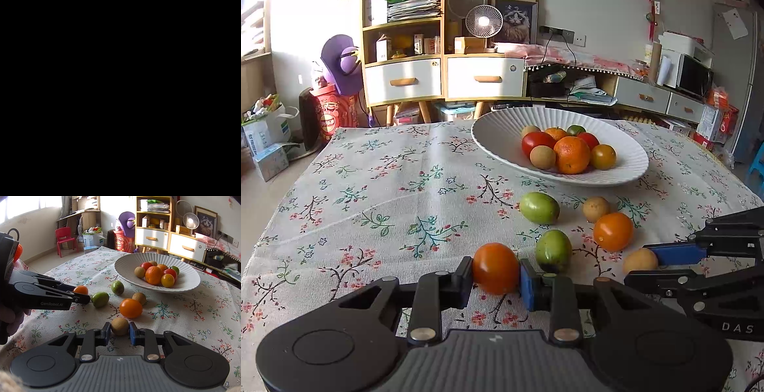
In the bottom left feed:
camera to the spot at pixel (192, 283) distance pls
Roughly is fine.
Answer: Approximately 0.20 meters.
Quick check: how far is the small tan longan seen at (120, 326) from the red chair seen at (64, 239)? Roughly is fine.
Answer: Roughly 2.00 meters in a straight line.
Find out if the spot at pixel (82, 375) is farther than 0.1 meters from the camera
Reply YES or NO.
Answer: NO
